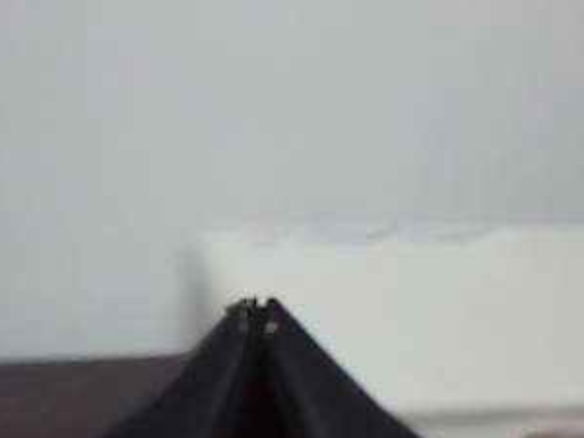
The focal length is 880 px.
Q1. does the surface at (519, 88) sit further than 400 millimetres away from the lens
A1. Yes

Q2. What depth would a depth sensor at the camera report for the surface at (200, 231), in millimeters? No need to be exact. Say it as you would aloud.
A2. Seven hundred ninety-eight millimetres

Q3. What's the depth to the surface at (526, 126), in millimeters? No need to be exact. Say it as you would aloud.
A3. Eight hundred thirty-seven millimetres

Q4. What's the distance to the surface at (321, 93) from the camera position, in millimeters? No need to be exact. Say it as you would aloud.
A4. Seven hundred ninety-three millimetres

